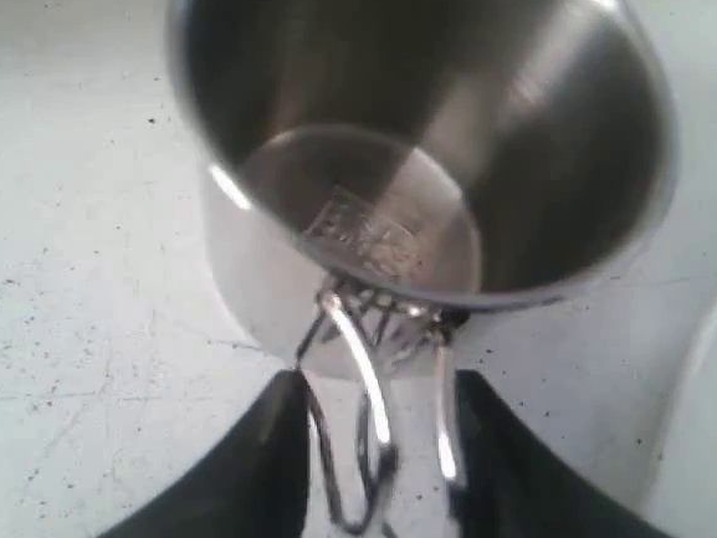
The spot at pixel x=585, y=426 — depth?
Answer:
6.4 inches
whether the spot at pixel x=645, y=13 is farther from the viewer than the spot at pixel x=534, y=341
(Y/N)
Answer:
Y
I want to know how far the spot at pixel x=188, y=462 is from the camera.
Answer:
5.4 inches
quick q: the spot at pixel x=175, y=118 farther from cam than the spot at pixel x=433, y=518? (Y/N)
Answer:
Y
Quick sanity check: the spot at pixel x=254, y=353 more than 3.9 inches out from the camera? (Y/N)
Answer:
Y
